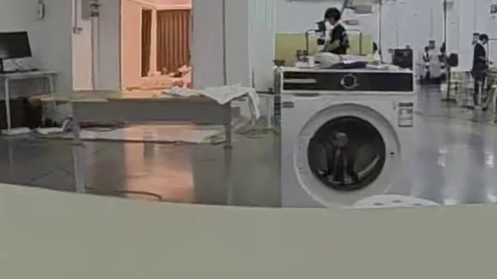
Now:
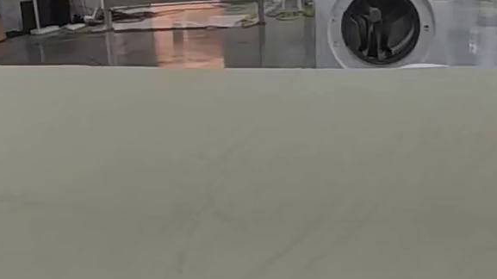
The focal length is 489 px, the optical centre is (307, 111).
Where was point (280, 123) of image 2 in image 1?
[235, 275]
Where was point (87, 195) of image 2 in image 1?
out of view
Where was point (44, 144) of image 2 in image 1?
out of view
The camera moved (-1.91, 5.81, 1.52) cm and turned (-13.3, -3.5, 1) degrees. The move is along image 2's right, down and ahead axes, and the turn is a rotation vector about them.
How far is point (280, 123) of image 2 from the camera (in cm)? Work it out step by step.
Same point in image 1: (235, 275)
Lens distortion: too large to triangulate
Depth ≈ 70.4 cm
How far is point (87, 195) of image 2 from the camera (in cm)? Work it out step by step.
Same point in image 1: out of view, so can't triangulate
Depth ≈ 49.9 cm
